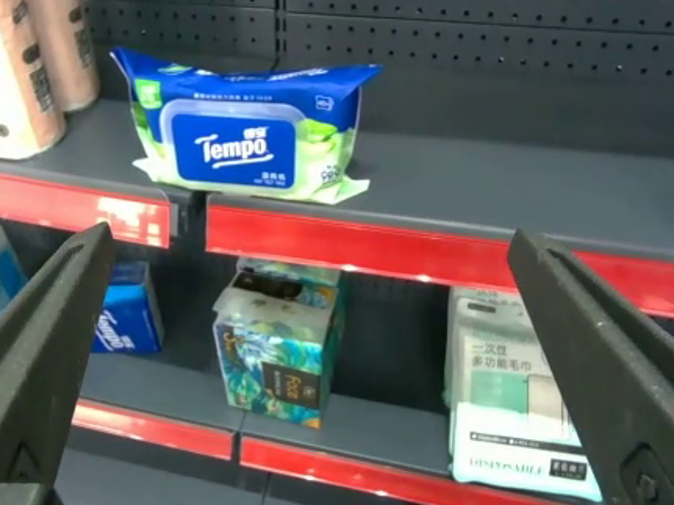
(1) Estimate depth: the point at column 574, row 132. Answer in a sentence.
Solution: The camera depth at the point at column 574, row 132 is 53.5 cm.
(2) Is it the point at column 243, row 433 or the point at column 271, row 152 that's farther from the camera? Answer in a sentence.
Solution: Of the point at column 243, row 433 and the point at column 271, row 152, the more remote from the camera is the point at column 243, row 433.
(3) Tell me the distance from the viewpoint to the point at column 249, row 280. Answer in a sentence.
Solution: The point at column 249, row 280 is at a depth of 63.0 cm.
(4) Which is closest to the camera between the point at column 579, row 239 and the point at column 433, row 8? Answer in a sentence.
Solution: Checking the point at column 579, row 239 against the point at column 433, row 8, the one with less depth is the point at column 579, row 239.
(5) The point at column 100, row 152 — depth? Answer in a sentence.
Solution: The point at column 100, row 152 lies at roughly 45.0 cm from the camera.
